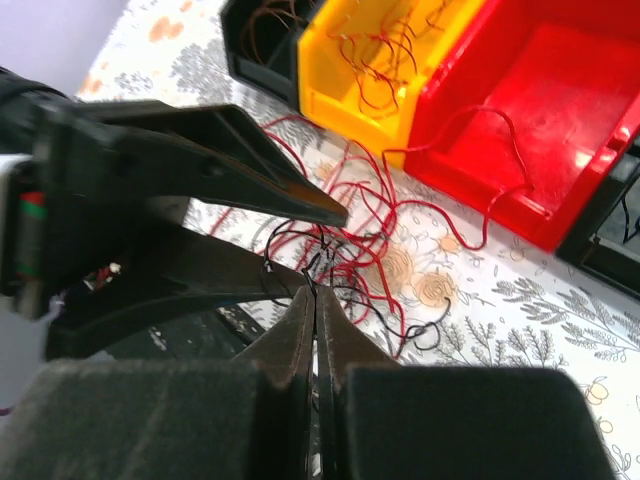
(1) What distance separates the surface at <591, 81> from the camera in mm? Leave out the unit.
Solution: 285
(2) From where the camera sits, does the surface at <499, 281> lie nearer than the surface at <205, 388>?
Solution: No.
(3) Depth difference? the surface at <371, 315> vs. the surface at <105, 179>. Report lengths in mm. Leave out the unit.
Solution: 210
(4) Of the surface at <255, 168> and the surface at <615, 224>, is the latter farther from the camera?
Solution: Yes.
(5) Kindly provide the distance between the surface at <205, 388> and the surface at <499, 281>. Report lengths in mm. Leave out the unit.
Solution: 289
